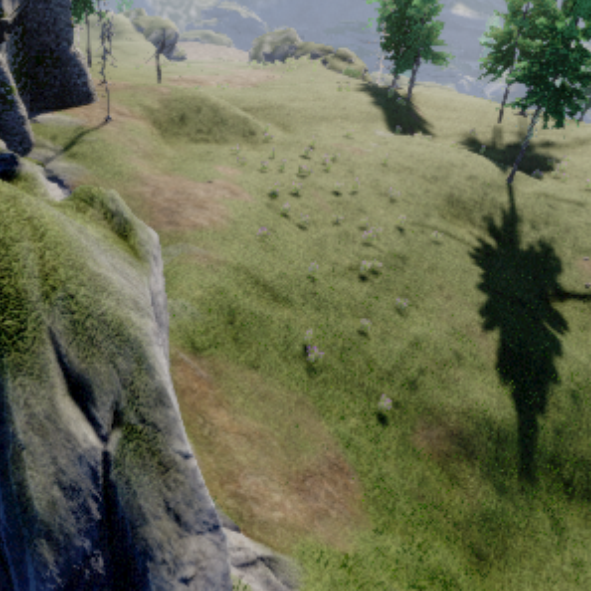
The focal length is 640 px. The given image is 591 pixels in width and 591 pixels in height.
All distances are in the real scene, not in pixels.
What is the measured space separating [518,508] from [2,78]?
3177 centimetres

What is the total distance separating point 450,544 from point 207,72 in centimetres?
5952

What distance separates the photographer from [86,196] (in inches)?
394

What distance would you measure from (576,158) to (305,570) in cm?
4731

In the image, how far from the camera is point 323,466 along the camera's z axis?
21527 millimetres

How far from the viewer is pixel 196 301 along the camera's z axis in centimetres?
2392

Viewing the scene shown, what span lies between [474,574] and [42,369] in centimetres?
1961

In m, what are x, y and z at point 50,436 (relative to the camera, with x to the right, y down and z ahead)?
(-2.63, 1.52, 6.39)

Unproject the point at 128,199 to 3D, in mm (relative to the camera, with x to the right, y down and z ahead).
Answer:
(-8584, -4810, 31789)

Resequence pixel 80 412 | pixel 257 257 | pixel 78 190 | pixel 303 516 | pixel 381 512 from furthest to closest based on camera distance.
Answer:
pixel 257 257
pixel 381 512
pixel 303 516
pixel 78 190
pixel 80 412

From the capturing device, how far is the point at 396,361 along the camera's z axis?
28.2 meters

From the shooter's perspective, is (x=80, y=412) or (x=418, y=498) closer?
(x=80, y=412)

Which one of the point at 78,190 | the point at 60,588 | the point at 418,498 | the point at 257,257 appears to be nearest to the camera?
the point at 60,588

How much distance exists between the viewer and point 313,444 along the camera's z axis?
22170mm

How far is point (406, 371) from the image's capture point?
28.3 metres

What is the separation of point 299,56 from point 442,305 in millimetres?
57897

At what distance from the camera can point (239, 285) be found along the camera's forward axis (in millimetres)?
26633

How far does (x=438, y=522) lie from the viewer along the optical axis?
2267 centimetres

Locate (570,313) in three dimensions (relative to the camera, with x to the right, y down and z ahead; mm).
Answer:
(13764, 1141, 36481)

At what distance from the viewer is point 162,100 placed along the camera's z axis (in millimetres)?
44811

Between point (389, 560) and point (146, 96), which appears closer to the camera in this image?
point (389, 560)

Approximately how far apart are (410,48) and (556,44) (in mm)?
19984
